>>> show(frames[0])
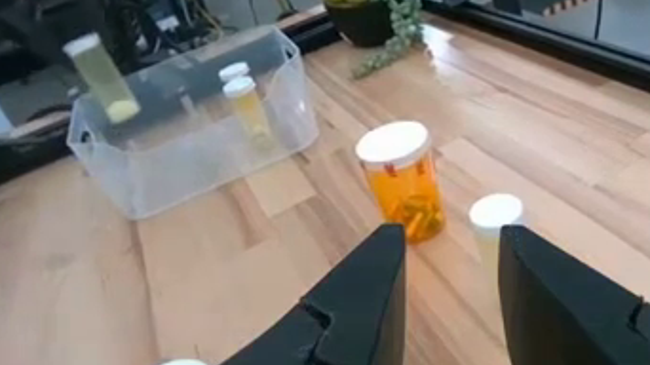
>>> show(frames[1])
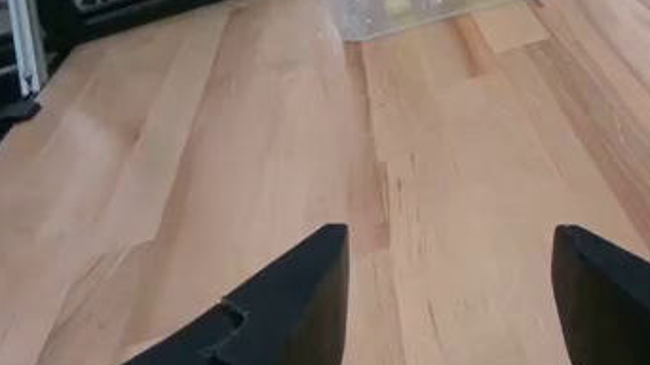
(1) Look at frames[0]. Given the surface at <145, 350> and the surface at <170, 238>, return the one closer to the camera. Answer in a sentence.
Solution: Out of the surface at <145, 350> and the surface at <170, 238>, closest to the camera is the surface at <145, 350>.
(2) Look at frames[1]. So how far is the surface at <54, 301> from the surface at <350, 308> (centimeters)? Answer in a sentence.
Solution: In the real scene, the surface at <54, 301> and the surface at <350, 308> are separated by 18.3 centimetres, point to point.
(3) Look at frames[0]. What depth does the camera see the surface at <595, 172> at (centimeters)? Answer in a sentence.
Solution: The surface at <595, 172> has a depth from the camera of 39.4 centimetres.
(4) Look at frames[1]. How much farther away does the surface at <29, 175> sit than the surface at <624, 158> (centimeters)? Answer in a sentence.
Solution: The additional distance from the camera to the surface at <29, 175>, beyond the surface at <624, 158>, is 21.3 centimetres.
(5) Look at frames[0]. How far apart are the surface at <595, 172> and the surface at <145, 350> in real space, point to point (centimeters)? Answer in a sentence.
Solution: Going straight from the surface at <595, 172> to the surface at <145, 350> covers 31.0 centimetres.
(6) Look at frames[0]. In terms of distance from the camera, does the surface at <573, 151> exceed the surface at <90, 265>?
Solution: no
